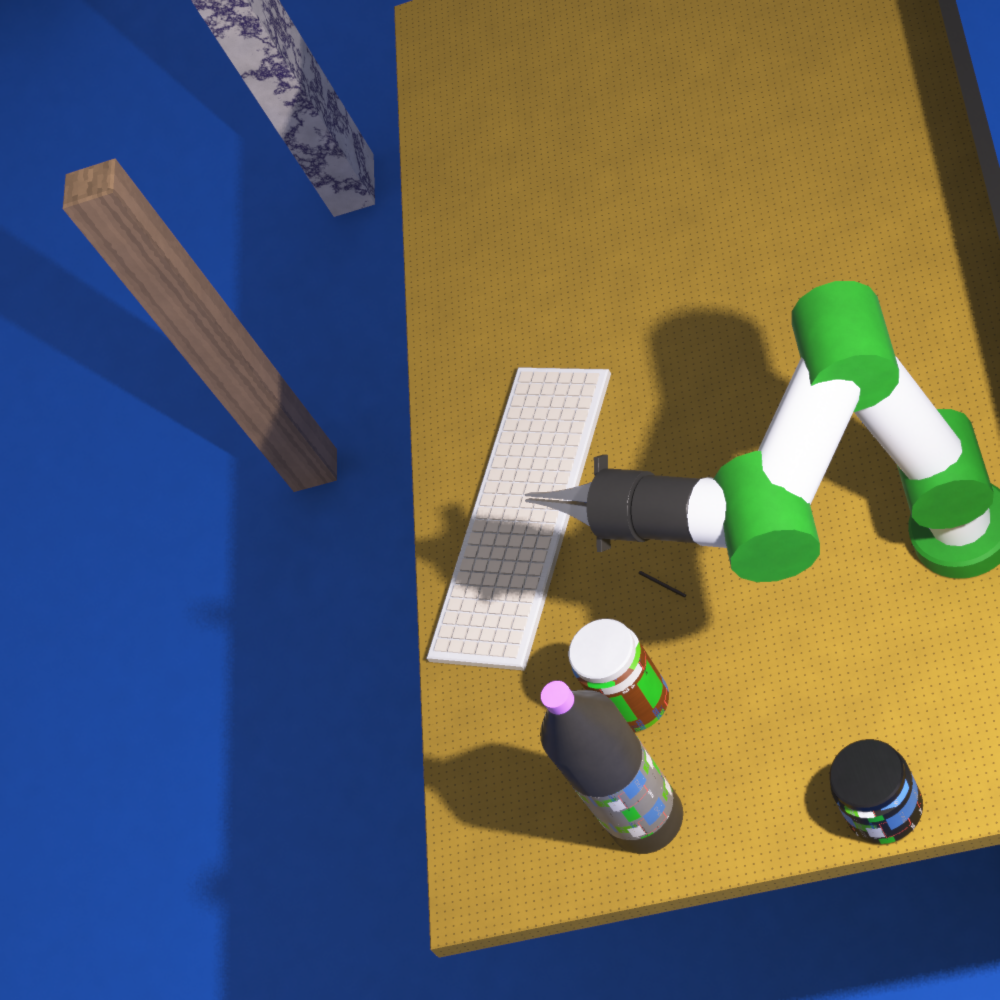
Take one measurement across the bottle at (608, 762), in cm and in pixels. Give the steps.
Real span ≈ 8.4 cm
Edges: (575, 789), (638, 740)
Span in pixels = √((638 − 575)² + (789 − 740)²) = 80 px
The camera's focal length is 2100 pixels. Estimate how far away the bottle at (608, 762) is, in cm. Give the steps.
Depth = focal length × real span ÷ span in pixels = 2100 × 8.4 ÷ 80 = 220.5 cm
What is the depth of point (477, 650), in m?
2.556
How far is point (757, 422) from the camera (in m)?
2.608
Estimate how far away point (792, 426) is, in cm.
207.9
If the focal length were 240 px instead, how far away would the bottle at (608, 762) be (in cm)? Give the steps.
Depth = focal length × real span ÷ span in pixels = 240 × 8.4 ÷ 80 = 25.2 cm
